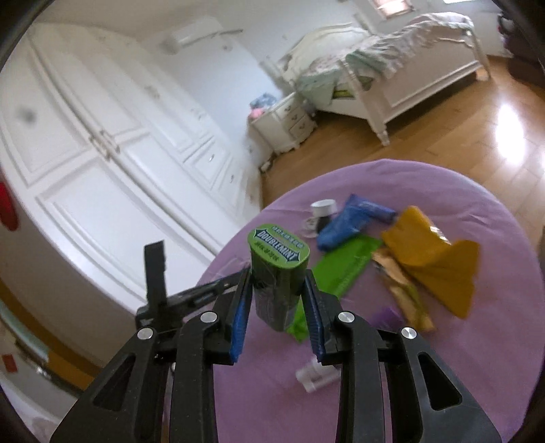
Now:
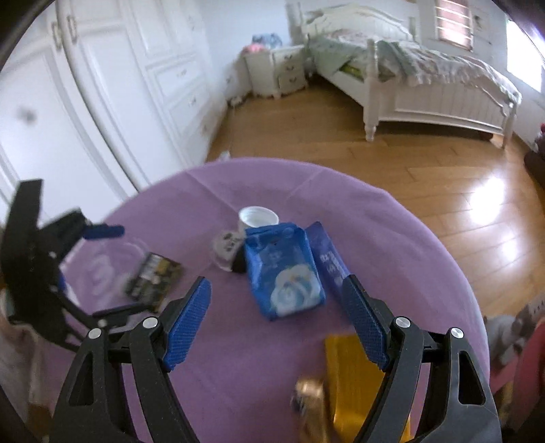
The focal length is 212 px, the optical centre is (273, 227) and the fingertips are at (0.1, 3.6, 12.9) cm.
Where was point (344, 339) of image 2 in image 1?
[389, 229]
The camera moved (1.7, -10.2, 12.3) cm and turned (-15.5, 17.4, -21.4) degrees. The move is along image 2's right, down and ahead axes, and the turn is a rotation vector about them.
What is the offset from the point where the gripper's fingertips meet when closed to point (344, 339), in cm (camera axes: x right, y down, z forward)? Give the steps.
Same point in image 1: (389, 229)
Lens distortion: noticeable, but triangulation still works here
Without the rotation = (389, 229) rotated by (15.5, -17.4, 21.4) degrees = (319, 202)
Shift in y = 202 - 339 = -137 px
Pixels from centre = 202 - 227 = -25 px
Depth = (focal length × move down - pixels from centre × move ahead) / shift = (212 × (-10.2) - (-25) × 12.3) / (-137) = (-2162.4 - (-307.5)) / (-137) = -1854.9 / (-137) = 13.5 cm
Right of the camera ≈ 5.3 cm
Down from the camera ≈ 8.3 cm
Offset = (right, down, depth) - fingertips = (5.3, 8.3, 13.5) - (0.1, 3.6, 12.9) = (5.2, 4.7, 0.6) cm
Between the fingers? no
